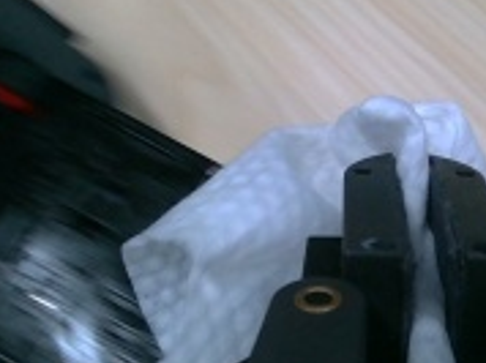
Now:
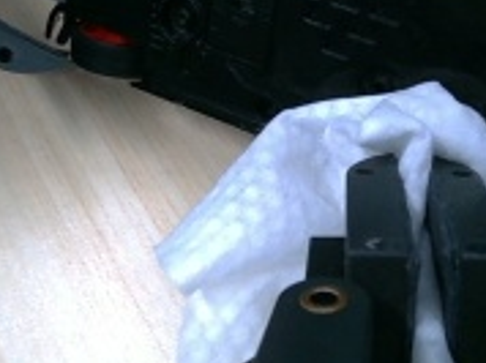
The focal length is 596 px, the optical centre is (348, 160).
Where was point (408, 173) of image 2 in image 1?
moved
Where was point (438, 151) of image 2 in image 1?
moved
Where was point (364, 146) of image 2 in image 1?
moved
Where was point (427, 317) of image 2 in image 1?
moved
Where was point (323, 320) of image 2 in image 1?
on the gripper
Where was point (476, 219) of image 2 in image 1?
on the gripper
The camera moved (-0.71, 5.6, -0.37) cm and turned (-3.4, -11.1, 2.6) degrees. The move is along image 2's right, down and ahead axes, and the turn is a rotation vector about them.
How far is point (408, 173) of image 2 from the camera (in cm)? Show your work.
Same point in image 1: it moved, so can't triangulate
Estimated depth ≈ 9.0 cm
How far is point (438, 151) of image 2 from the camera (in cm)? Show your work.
Same point in image 1: it moved, so can't triangulate
Estimated depth ≈ 9.2 cm
